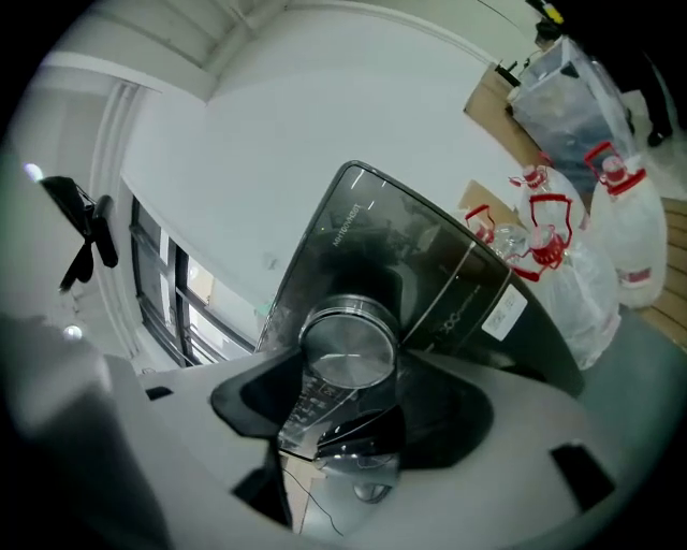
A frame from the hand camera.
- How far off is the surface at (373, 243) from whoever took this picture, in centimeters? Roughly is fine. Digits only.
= 9
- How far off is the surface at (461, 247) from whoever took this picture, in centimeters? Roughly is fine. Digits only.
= 9
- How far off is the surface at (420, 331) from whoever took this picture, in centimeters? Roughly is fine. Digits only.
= 10
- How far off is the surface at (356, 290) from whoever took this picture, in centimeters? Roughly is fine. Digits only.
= 11
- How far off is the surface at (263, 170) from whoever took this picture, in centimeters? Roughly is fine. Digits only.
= 78
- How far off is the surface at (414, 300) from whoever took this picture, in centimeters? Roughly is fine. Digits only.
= 10
